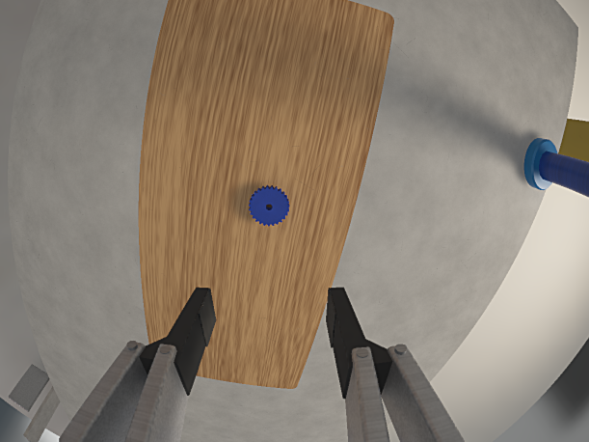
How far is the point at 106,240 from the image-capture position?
1.150 feet

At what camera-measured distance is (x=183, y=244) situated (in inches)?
14.13

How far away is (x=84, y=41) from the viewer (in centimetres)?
24.8

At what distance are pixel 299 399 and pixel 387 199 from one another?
1.426 ft

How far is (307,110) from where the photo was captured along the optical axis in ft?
1.02

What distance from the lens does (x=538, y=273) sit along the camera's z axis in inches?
54.04

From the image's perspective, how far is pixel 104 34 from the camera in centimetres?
25.0

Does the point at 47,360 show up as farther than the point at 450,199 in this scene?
Yes

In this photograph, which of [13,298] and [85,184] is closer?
[85,184]

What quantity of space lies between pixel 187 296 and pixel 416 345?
423 millimetres

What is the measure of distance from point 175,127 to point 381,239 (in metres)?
0.31

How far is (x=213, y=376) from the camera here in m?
0.46

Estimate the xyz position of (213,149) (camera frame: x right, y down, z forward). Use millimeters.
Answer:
(-98, -87, 319)

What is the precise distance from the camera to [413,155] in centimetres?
33.6

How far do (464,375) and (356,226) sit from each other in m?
2.18

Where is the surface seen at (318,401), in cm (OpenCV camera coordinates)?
(5.3, 38.3, 50.0)
